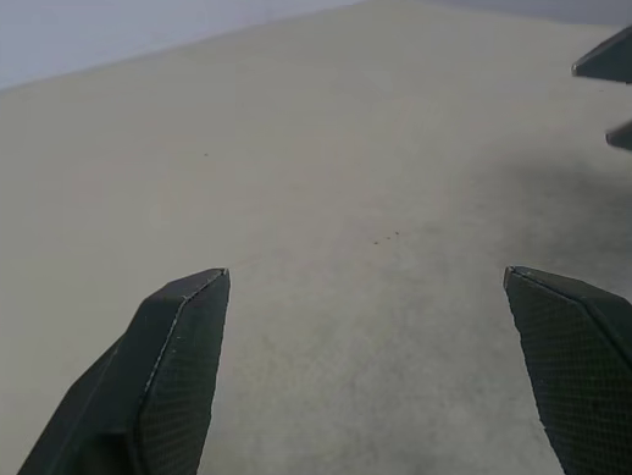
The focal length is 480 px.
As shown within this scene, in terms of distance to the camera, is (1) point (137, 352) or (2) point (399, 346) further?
(2) point (399, 346)

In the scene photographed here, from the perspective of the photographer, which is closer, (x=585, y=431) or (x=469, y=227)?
(x=585, y=431)

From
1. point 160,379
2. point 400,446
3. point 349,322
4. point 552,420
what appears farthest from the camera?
point 349,322

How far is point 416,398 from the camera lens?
0.172 meters

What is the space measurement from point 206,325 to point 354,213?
18.8 centimetres

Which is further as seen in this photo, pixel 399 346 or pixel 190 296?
pixel 399 346

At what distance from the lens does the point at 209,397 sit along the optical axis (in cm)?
8.4

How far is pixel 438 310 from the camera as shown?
204 millimetres

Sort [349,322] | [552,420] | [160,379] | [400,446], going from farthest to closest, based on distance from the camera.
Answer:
[349,322]
[400,446]
[552,420]
[160,379]

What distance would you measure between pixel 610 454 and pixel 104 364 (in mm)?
73

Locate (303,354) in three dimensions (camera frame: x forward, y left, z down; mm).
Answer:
(190, 5, 46)

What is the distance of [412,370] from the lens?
0.181 metres

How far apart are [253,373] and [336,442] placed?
43 millimetres

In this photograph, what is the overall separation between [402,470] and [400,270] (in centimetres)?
9.6

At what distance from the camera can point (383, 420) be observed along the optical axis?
16.6 centimetres

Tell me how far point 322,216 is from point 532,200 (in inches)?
4.56

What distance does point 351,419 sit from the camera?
167 millimetres

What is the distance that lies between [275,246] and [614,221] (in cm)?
17.5

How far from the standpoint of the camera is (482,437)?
15.8 cm

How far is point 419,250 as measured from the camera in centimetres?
23.7

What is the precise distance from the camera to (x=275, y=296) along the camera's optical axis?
218 millimetres

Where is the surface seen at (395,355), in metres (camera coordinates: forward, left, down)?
(0.187, -0.031, 0.046)

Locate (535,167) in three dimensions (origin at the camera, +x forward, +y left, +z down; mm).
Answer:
(294, -134, -43)
